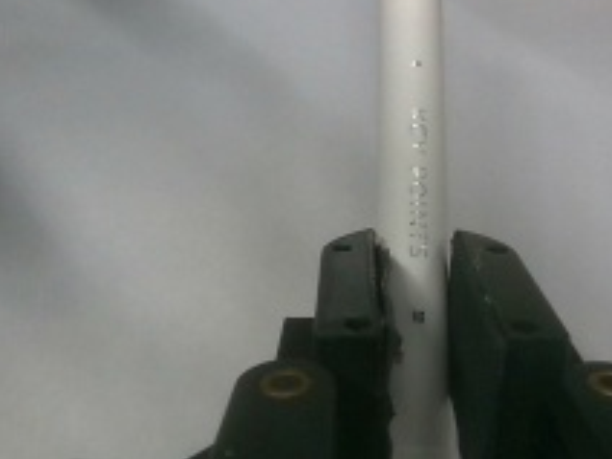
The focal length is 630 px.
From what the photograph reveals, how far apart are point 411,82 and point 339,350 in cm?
4.4

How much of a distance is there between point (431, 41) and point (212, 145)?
98 millimetres

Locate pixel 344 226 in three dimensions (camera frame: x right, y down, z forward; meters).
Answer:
(0.011, -0.001, 0.167)

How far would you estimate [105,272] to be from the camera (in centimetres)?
16.8

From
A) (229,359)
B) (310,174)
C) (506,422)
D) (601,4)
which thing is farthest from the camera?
(601,4)

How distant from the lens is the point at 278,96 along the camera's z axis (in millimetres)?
191

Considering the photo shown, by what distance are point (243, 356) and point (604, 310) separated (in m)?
0.089

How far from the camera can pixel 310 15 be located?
206 mm

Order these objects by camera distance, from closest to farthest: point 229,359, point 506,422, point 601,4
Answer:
point 506,422 < point 229,359 < point 601,4

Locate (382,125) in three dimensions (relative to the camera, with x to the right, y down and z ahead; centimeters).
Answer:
(1.2, -1.6, 9.5)

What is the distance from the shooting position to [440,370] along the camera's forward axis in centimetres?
8.4

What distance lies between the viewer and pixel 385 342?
79 mm

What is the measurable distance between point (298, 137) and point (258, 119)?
14mm

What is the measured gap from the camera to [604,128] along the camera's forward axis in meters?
0.175

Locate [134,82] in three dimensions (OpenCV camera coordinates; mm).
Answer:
(-52, -45, 199)

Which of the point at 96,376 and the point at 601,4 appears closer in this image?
the point at 96,376

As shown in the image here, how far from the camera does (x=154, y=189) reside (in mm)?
179

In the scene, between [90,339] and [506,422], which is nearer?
[506,422]

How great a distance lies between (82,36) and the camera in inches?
8.27

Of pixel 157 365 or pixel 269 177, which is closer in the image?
pixel 157 365

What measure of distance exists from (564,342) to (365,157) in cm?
11.4

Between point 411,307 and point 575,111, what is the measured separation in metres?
0.122

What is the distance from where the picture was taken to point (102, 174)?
0.183 metres
